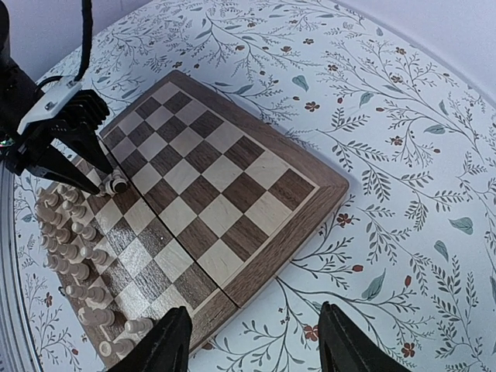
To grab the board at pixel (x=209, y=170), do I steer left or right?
left

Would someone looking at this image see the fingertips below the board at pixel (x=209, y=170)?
yes

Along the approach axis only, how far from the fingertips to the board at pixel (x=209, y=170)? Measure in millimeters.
174

